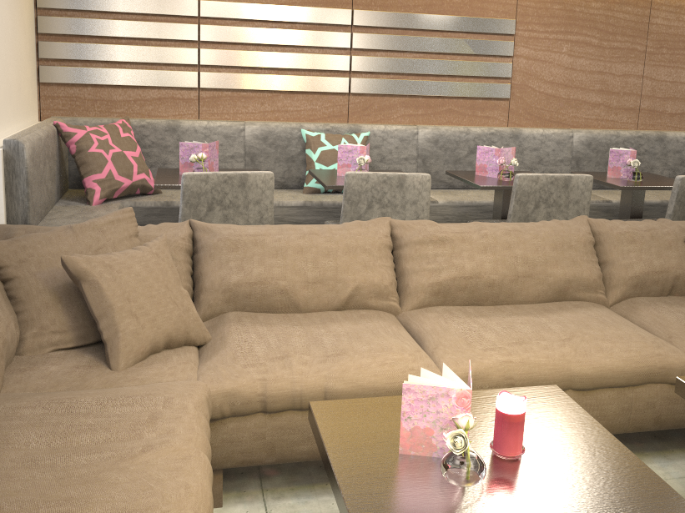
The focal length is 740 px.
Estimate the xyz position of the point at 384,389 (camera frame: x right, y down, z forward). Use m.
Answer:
(0.12, 0.36, 2.06)

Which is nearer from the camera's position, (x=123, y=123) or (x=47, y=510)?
(x=47, y=510)

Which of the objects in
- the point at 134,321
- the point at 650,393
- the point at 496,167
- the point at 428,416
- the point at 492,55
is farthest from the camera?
the point at 492,55

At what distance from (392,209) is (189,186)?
864 mm

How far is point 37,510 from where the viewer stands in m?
1.39

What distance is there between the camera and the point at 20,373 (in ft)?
6.41

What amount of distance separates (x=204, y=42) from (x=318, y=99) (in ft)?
2.45

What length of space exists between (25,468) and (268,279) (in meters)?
1.01

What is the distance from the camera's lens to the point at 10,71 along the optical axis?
11.4 ft

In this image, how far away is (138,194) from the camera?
4044mm

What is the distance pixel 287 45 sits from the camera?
14.2ft

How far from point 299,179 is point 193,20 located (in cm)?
110

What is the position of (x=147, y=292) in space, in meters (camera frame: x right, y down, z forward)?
(-0.54, 0.10, 2.08)

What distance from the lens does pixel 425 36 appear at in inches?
177

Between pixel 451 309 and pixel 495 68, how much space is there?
8.43 ft

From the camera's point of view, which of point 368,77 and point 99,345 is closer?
point 99,345

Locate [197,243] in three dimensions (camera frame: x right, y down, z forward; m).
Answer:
(-0.48, -0.05, 2.47)

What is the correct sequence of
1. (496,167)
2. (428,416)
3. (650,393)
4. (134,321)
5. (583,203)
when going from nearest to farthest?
(428,416), (134,321), (650,393), (583,203), (496,167)

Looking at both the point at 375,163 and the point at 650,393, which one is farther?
the point at 375,163

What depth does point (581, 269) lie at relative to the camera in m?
2.66

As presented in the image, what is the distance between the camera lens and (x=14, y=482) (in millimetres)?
1475

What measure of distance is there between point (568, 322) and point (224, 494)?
1.21 metres

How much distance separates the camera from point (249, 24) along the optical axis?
14.0 ft
